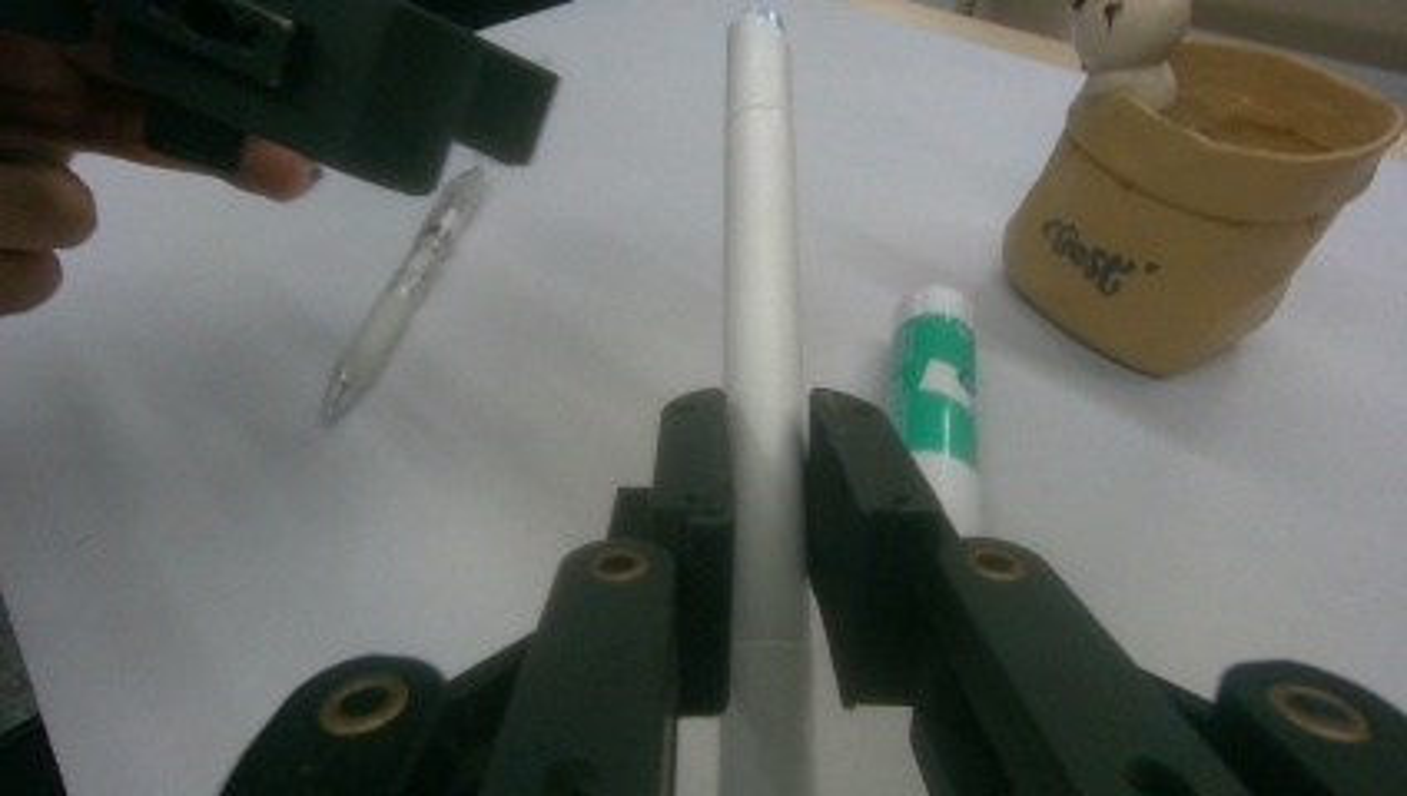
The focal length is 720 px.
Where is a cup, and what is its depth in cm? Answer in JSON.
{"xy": [1189, 194], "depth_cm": 19.0}
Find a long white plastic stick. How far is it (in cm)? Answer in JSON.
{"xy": [764, 519], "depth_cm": 8.6}
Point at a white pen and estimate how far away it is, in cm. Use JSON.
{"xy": [389, 320], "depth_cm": 24.7}
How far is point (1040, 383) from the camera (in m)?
0.23
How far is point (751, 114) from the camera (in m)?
0.12
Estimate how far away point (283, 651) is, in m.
0.17
